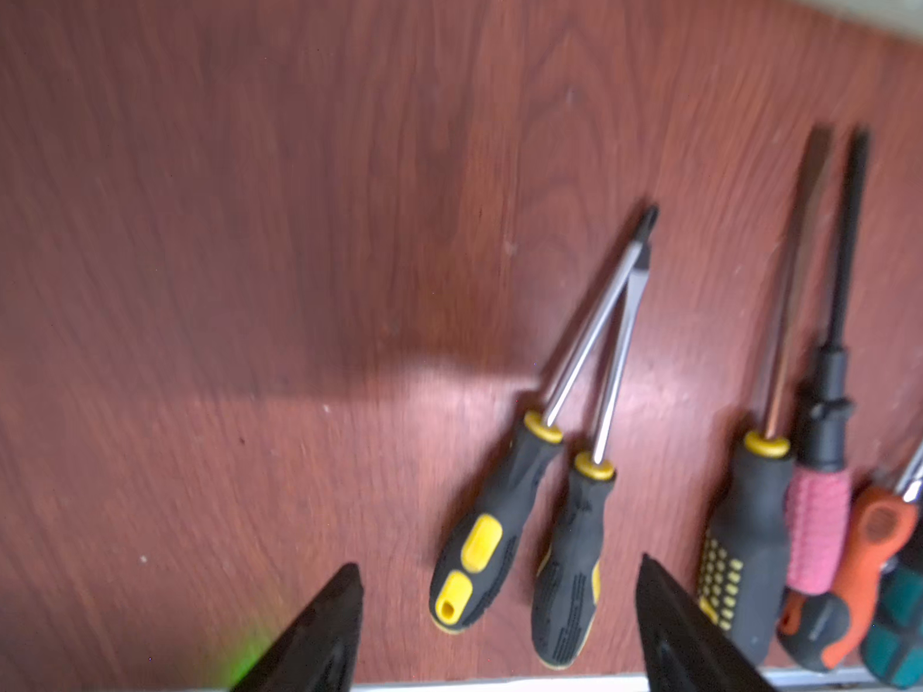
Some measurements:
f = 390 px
How far would the fingers have to move in a straight line to touch the orange-and-black-handled screwdriver @ 825,622?
A. 14.3 inches
B. 6.6 inches
C. 1.4 inches
D. 3.0 inches
Answer: B.
